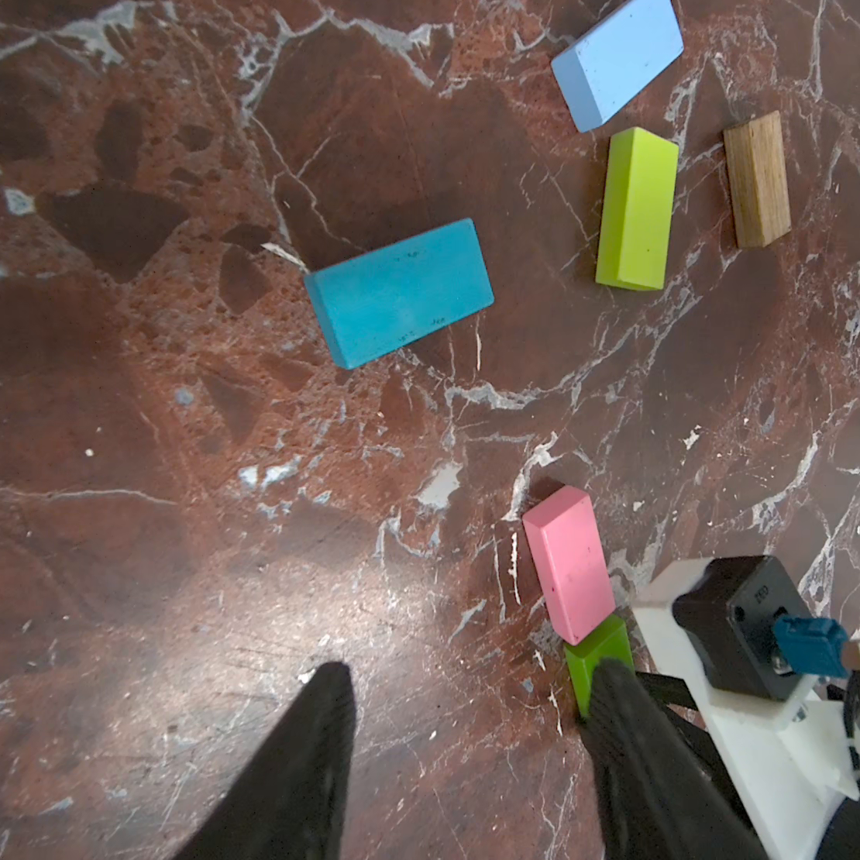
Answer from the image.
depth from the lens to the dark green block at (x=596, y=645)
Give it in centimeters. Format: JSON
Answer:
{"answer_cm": 24.2}
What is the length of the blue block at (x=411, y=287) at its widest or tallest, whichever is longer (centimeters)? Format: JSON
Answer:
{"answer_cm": 6.1}
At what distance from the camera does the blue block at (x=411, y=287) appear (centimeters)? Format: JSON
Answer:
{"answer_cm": 17.4}
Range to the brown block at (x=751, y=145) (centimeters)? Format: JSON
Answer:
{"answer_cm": 26.5}
